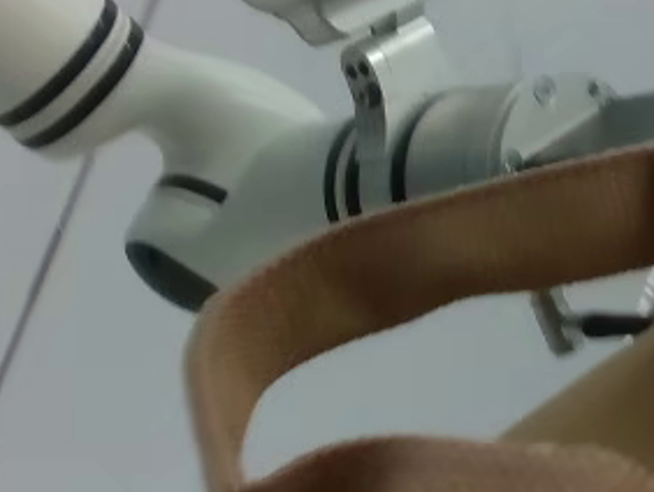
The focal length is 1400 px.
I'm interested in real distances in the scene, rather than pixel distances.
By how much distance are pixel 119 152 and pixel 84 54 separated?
0.381 meters

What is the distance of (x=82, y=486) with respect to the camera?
88.5 centimetres

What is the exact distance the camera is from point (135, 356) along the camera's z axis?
2.908ft

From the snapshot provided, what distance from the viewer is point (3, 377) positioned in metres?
0.859

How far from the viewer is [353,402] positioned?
941mm

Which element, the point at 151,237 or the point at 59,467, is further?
the point at 59,467

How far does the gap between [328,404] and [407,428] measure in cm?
6.1

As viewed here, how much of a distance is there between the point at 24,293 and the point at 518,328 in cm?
33.5

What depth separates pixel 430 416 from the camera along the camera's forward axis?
0.961 metres

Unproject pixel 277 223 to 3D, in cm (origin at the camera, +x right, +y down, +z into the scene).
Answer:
(-1.6, -0.7, 45.5)

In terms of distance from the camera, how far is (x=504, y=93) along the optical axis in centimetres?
36.9

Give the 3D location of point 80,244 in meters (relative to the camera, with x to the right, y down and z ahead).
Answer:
(-0.148, -0.001, 0.867)

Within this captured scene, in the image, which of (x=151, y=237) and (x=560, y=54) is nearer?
(x=151, y=237)

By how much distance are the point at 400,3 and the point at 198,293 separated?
0.153 meters

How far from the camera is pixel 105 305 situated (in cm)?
87.6

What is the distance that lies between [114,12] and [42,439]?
431 millimetres

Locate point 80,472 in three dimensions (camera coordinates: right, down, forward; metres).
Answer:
(-0.150, 0.139, 0.883)

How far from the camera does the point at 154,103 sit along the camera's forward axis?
1.652ft

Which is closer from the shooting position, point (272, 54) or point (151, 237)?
point (151, 237)

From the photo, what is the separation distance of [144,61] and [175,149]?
3.5 centimetres

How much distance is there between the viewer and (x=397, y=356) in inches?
37.28
